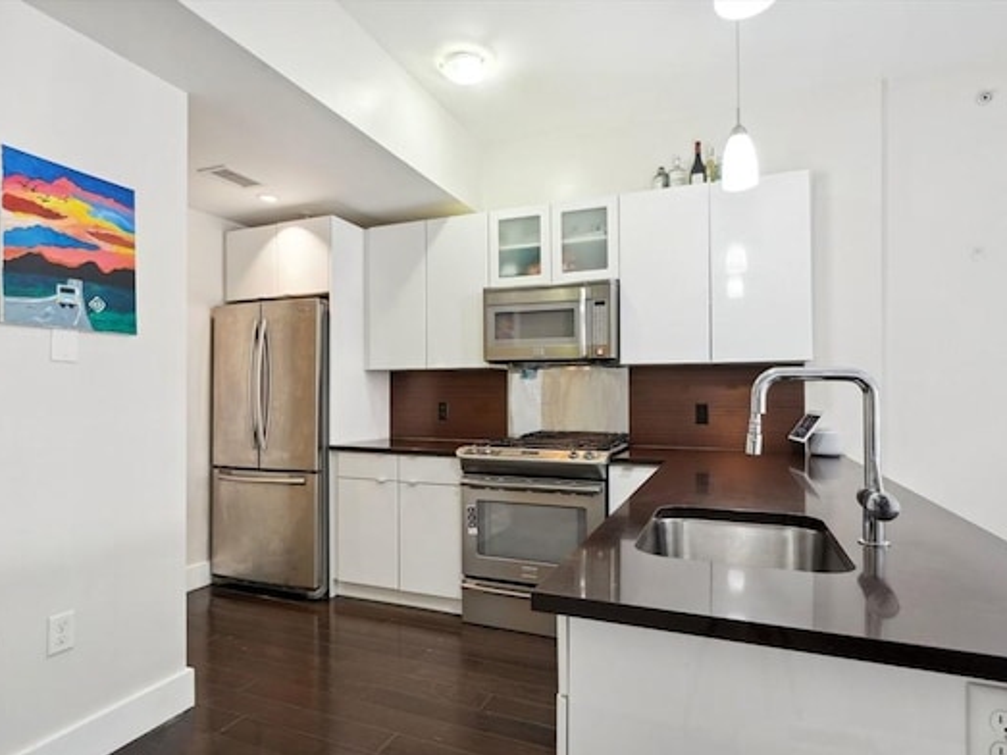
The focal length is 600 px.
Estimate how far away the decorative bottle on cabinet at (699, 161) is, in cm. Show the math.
Edges: (696, 141), (699, 182)
Actual size ≈ 21.7 cm
Apparent size = √((699 − 696)² + (182 − 141)²) = 41 px
Depth = focal length × actual size ÷ apparent size = 600 × 21.7 ÷ 41 = 317.6 cm
